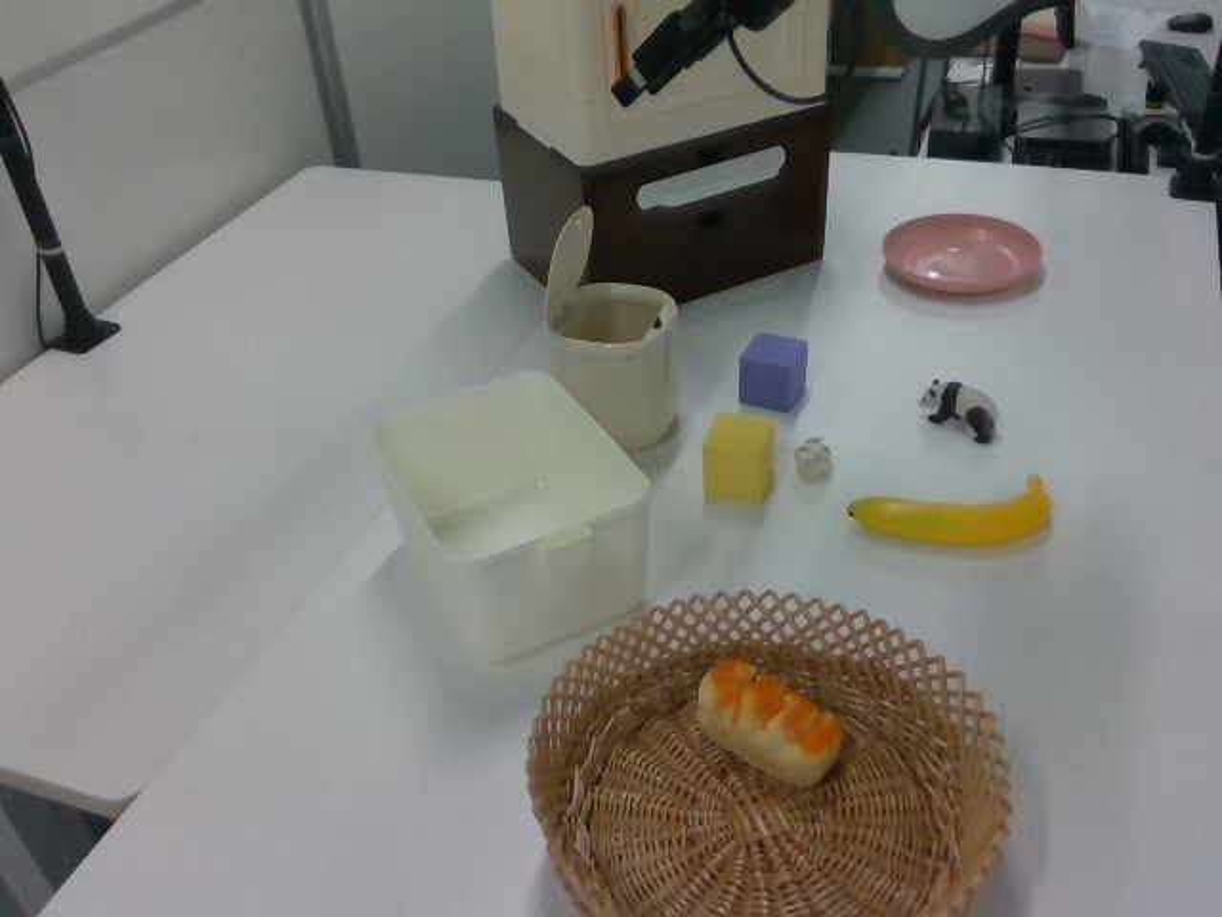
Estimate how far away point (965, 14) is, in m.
0.793
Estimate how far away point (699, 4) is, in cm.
93.8
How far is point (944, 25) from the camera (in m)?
0.800
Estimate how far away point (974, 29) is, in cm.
80.2
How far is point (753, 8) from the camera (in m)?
0.928
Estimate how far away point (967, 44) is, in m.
0.815
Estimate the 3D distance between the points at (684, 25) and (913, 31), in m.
0.199
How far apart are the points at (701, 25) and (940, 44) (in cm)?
21.0
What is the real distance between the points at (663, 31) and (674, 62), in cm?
4.5
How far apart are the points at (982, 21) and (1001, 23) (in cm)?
1.5
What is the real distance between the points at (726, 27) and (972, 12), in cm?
25.0
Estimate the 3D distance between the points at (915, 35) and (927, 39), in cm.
0.8
